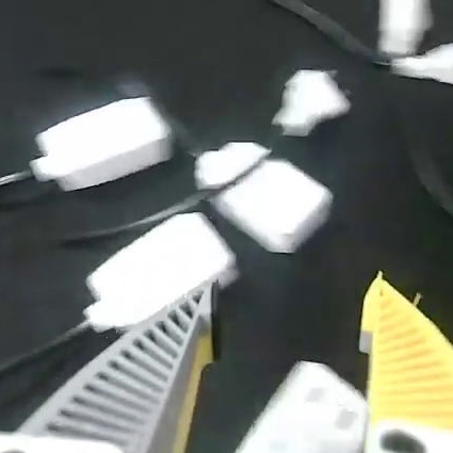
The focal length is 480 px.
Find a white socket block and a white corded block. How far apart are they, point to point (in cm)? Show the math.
White socket block: pixel (182, 255), depth ≈ 20.0 cm
White corded block: pixel (109, 143), depth ≈ 23.2 cm
Gap across the image ≈ 6.4 cm
Depth gap = 23.2 - 20.0 = 3.2 cm
Distance = √(gap across the image² + depth gap²) = √(6.4² + 3.2²) = 7.2 cm
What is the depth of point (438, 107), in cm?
26.3
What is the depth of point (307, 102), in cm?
26.2
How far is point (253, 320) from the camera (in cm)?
20.5
